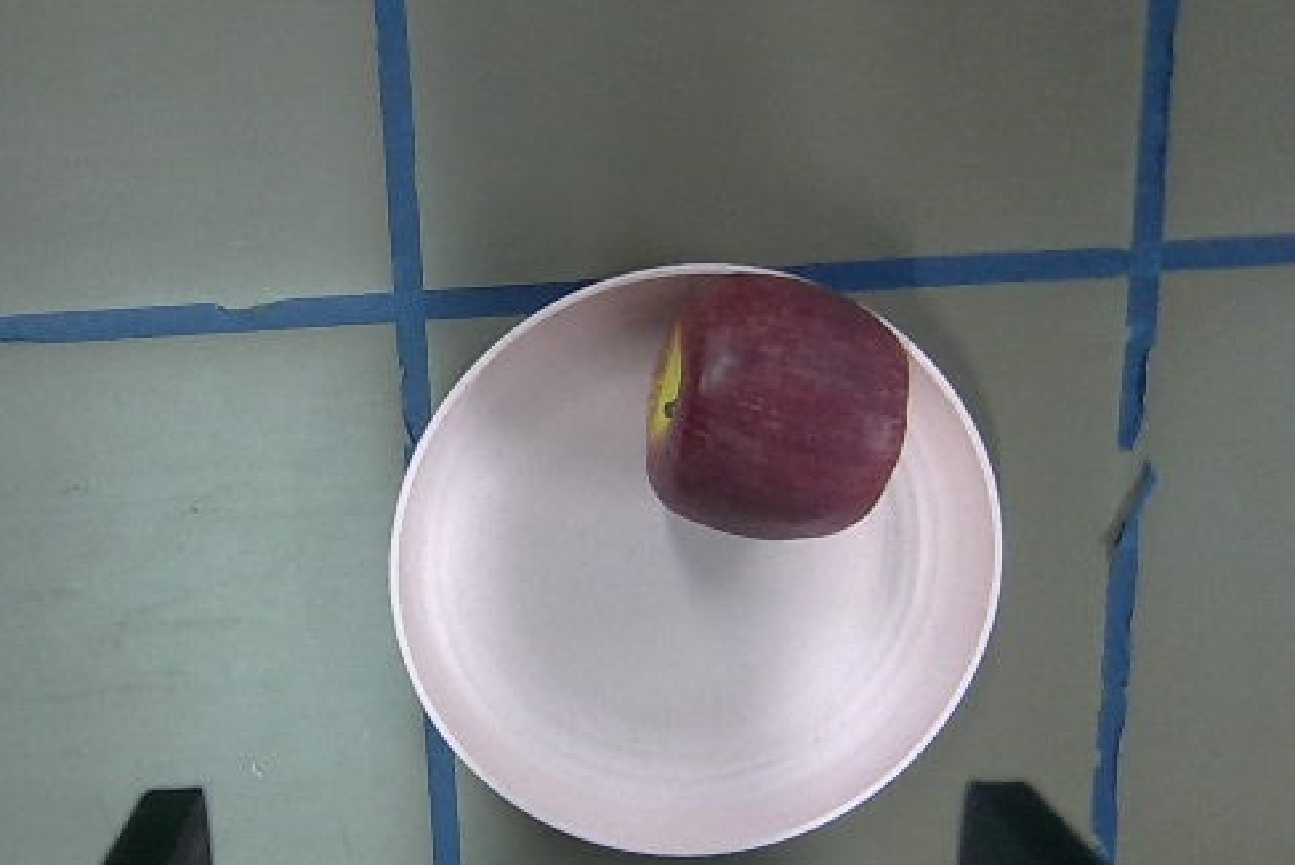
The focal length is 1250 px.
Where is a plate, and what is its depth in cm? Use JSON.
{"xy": [668, 685], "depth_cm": 43.6}
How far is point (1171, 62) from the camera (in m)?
0.390
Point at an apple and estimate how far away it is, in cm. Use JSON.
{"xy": [780, 379], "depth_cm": 33.7}
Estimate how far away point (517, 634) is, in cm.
42.9
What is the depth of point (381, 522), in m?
0.427
